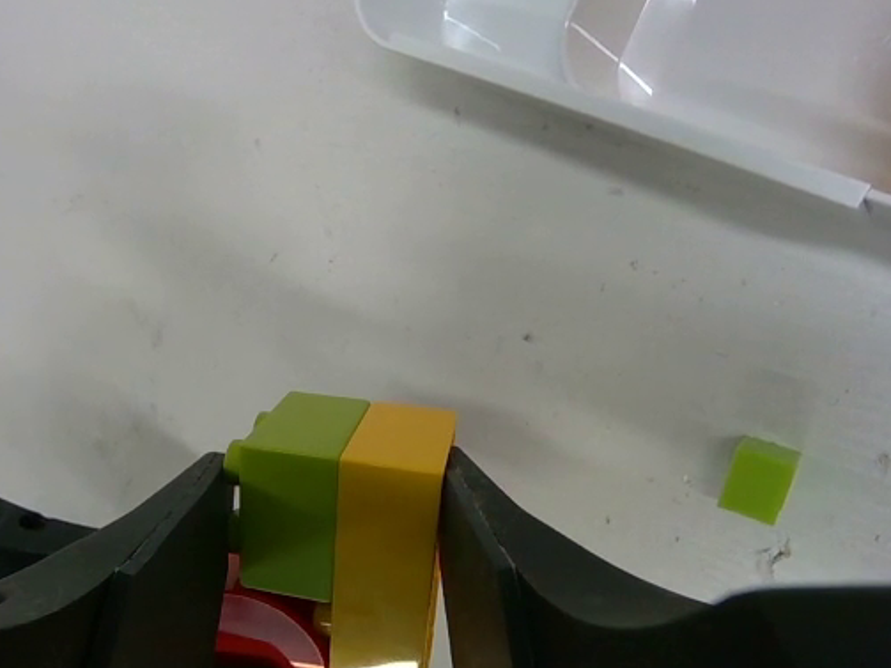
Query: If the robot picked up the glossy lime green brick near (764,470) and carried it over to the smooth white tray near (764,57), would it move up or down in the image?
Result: Up.
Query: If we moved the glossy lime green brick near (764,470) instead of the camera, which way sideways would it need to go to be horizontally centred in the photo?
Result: Left.
